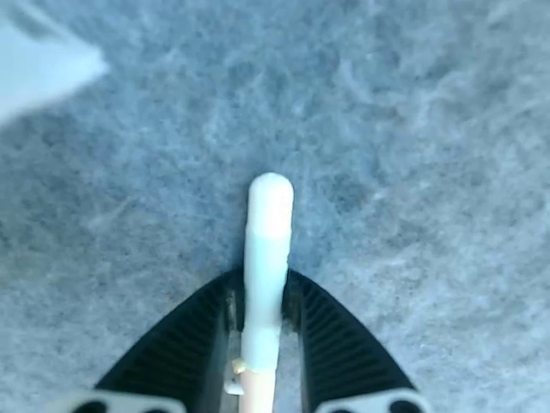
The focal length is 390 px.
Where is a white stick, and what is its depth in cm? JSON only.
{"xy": [270, 194], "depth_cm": 9.6}
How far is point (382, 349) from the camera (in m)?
0.090
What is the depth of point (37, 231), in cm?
10.9
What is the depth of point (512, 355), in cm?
12.7
